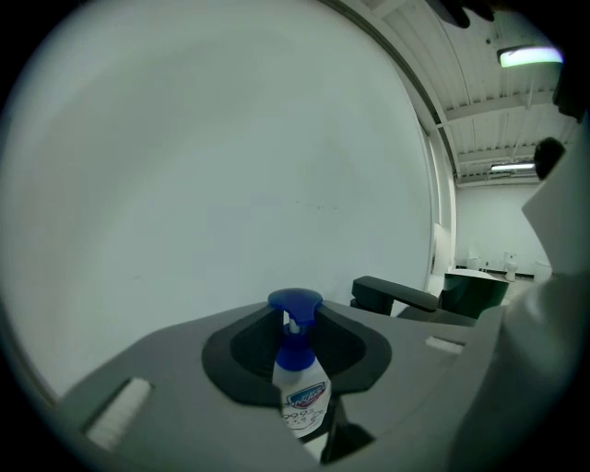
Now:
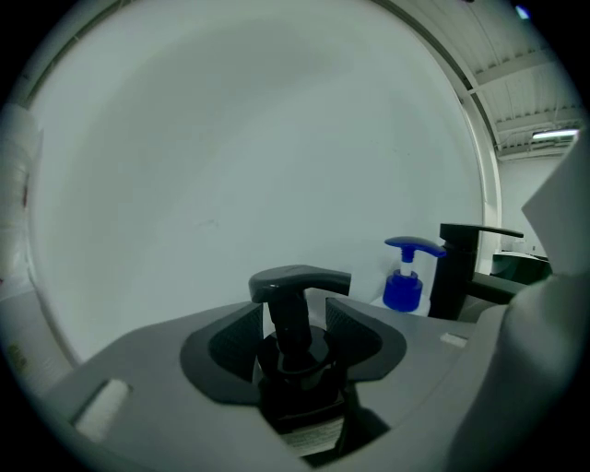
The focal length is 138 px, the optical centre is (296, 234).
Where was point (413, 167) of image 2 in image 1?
[338, 221]
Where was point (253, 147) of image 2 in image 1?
[168, 213]
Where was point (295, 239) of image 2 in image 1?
[204, 298]
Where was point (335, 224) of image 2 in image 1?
[240, 285]
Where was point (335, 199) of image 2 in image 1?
[240, 264]
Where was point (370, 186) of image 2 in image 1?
[279, 249]
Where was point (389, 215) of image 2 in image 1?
[300, 273]
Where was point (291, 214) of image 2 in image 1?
[199, 277]
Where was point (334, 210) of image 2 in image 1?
[239, 274]
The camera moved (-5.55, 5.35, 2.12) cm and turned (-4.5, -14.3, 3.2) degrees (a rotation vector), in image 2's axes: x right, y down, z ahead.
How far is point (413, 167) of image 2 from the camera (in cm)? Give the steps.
Same point in image 1: (338, 221)
Lens distortion: too large to triangulate
Depth ~ 14.1 cm
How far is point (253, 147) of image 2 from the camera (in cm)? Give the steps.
Same point in image 1: (168, 213)
Lens distortion: too large to triangulate
Depth ~ 10.8 cm
